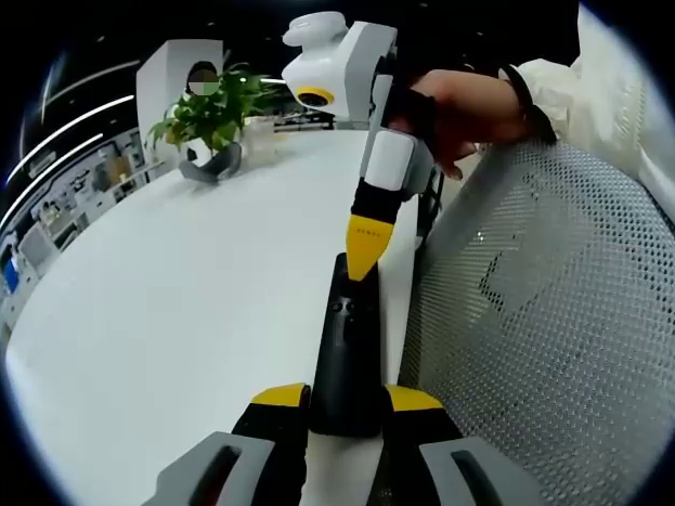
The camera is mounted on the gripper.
Prompt: how far behind the spot at pixel (315, 81), depth-wise, is the spot at pixel (419, 284)?
Response: 8.3 cm

Prompt: Please report the distance between the lens and the spot at pixel (337, 157).
Response: 58.6 cm

Prompt: How far is the spot at pixel (167, 192) to the spot at pixel (337, 157)?
Response: 50.4 cm

Prompt: Okay, the spot at pixel (443, 254) versus the spot at pixel (167, 192): which one's closer to the camera?
Response: the spot at pixel (443, 254)

Prompt: Find the depth of the spot at pixel (511, 349).
Response: 8.3 cm

Prompt: distance from camera to the spot at pixel (319, 307)?
Response: 17.0 cm

